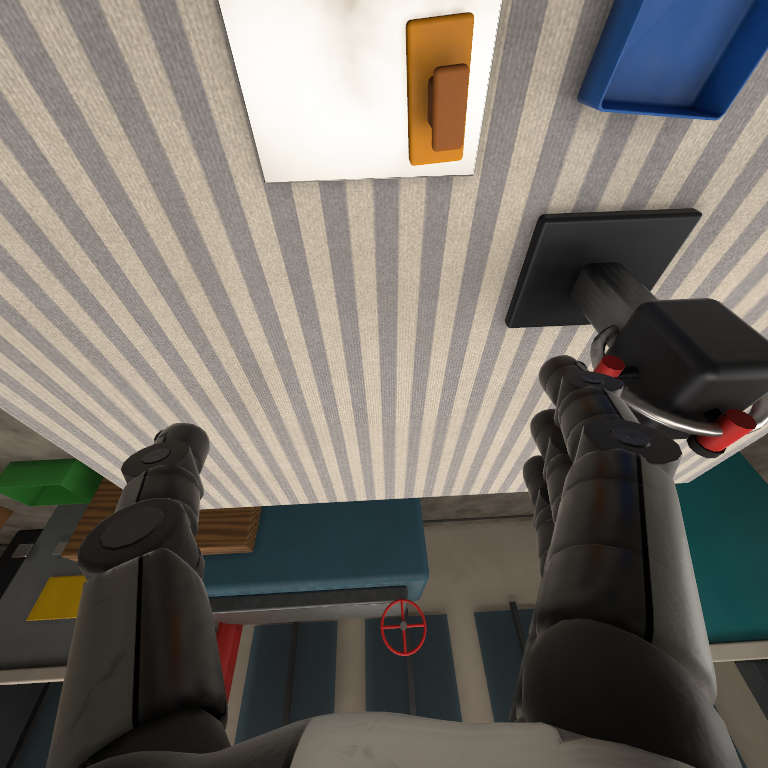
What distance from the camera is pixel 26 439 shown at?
92.06 inches

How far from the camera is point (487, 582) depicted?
12.496 ft

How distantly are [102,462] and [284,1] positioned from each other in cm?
124.1

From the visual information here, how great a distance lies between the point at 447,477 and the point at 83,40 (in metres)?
1.285

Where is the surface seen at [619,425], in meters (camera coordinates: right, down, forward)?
(0.054, 0.010, 0.075)

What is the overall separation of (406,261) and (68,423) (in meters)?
0.994

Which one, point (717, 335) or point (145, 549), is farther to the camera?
point (717, 335)

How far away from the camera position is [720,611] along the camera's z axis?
2.047 meters

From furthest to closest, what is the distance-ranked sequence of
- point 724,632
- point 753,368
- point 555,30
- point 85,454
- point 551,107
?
point 724,632, point 85,454, point 551,107, point 555,30, point 753,368

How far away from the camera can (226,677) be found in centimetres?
233.5

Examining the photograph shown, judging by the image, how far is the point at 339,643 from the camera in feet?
11.362

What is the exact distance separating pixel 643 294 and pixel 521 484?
1.004 metres

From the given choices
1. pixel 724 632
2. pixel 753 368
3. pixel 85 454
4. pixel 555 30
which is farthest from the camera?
pixel 724 632

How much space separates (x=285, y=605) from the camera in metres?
2.109

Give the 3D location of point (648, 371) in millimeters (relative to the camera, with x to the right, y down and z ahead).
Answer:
(339, -16, 415)

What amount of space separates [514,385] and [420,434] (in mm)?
315

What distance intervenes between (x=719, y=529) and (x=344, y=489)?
9.522ft

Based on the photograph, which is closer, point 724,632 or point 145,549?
point 145,549

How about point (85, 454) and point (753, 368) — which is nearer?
point (753, 368)

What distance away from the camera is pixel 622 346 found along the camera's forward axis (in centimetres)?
45.7

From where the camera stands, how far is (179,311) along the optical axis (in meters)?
0.625

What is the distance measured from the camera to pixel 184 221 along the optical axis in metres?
0.503

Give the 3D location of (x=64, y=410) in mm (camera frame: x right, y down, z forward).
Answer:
(-821, 68, 831)
